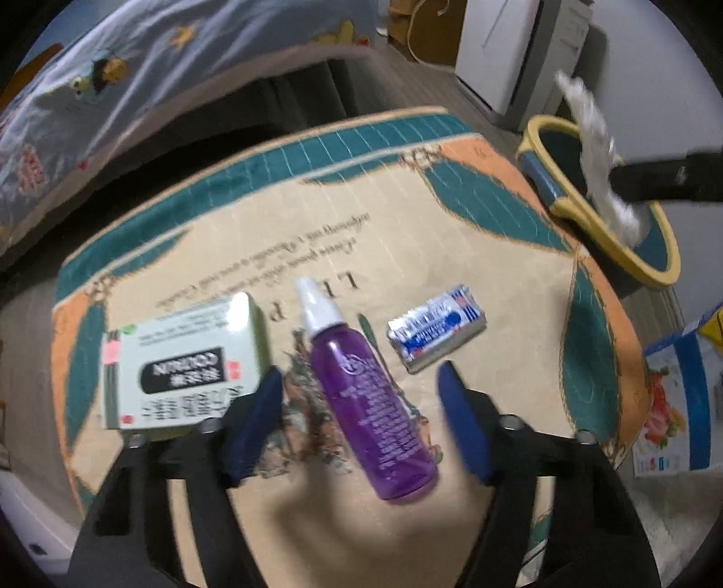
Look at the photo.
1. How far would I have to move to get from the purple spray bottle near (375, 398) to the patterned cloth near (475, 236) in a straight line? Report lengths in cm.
13.9 centimeters
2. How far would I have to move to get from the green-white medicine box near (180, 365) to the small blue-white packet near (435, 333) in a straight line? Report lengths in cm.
14.5 centimeters
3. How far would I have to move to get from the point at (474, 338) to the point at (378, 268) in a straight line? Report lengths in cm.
7.5 centimeters
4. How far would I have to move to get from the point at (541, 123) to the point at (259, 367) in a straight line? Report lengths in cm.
37.9 centimeters
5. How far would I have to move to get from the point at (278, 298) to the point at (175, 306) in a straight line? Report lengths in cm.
8.0 centimeters
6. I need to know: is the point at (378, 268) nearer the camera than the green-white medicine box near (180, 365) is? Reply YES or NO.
NO
